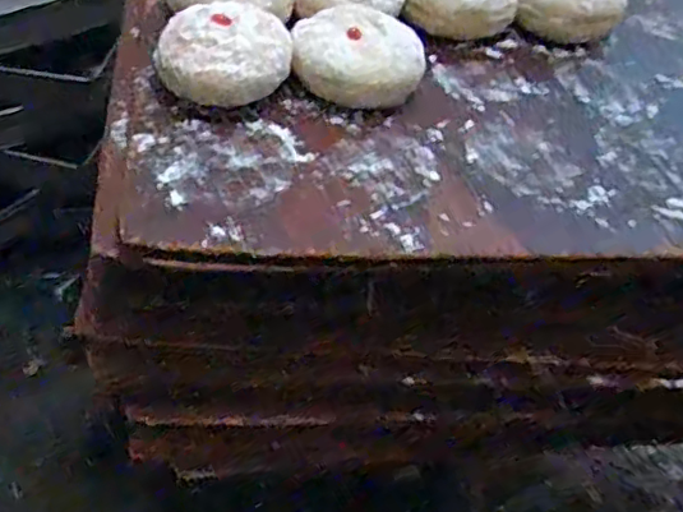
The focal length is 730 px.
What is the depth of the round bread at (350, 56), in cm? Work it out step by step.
Endpoints: (291, 58), (426, 58)
Actual size ≈ 9.2 cm
Apparent size = 426 − 291 = 135 px
Distance = focal length × actual size ÷ apparent size = 730 × 9.2 ÷ 135 = 49.7 cm
